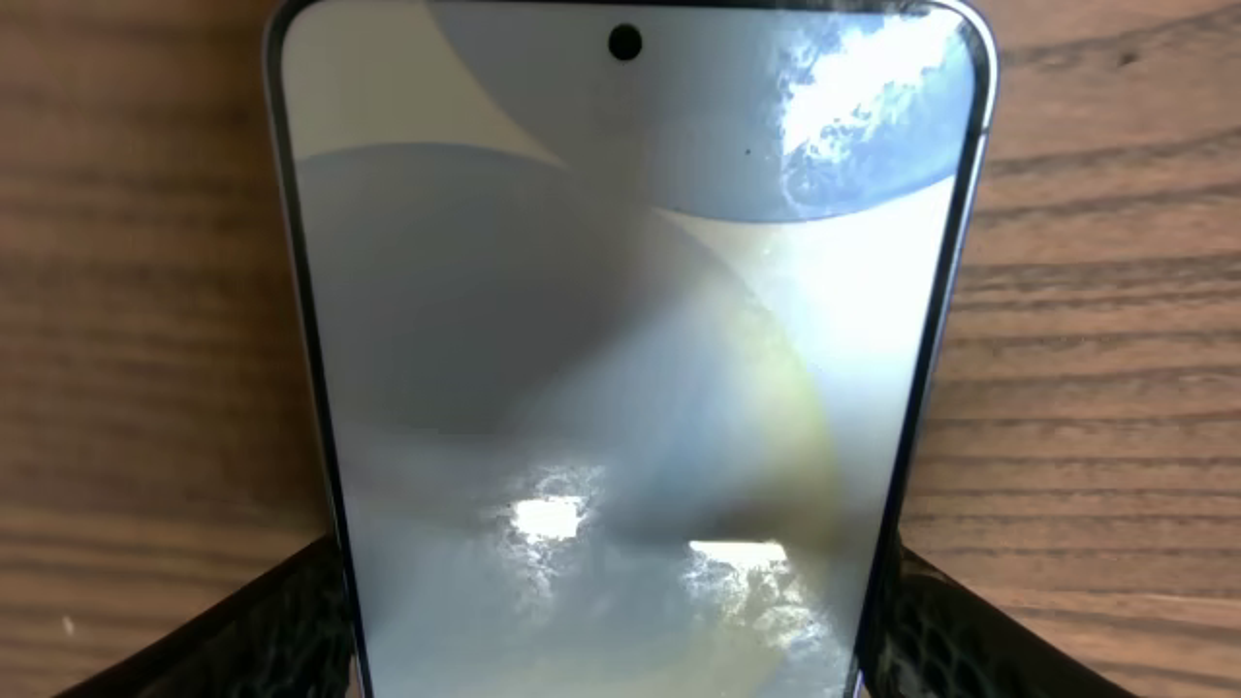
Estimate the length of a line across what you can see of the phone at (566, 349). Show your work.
Actual span ≈ 7.0 cm
Edge pixels: (307, 349), (935, 349)
Span in pixels = 935 − 307 = 628 px
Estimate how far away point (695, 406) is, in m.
0.07
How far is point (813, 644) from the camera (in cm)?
8.6
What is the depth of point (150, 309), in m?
0.08
